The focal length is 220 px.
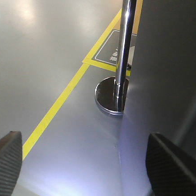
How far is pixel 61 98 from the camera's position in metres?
1.464

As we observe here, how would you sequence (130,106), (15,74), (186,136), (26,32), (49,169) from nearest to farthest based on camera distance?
(186,136) → (130,106) → (49,169) → (15,74) → (26,32)

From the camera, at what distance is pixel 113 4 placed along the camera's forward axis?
2237 mm

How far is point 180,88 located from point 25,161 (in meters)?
1.049

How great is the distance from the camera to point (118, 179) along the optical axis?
1102 mm

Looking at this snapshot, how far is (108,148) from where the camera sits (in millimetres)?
1214

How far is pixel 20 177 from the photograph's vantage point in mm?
1121

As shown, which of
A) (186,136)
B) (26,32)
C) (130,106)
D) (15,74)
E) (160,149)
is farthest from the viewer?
(26,32)

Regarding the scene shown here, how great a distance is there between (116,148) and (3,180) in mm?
1149

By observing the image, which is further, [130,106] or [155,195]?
[130,106]

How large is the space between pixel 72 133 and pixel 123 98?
1.229 feet

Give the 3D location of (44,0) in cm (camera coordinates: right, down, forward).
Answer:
(-58.0, -107.2, 239.0)

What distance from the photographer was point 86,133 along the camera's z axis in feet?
4.207

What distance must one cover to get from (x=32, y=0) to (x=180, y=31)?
7.980ft

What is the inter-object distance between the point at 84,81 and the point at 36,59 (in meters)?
0.458

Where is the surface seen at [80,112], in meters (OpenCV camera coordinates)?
(-0.111, 0.093, 1.381)

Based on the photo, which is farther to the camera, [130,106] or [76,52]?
[76,52]

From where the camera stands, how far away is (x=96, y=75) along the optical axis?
5.191 ft

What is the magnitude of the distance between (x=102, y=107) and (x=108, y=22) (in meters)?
1.013

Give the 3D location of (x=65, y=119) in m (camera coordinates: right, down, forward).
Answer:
(-0.202, 0.132, 1.351)

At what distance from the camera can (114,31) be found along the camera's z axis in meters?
1.918

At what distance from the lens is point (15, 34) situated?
1.962 metres

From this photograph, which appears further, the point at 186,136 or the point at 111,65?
the point at 111,65
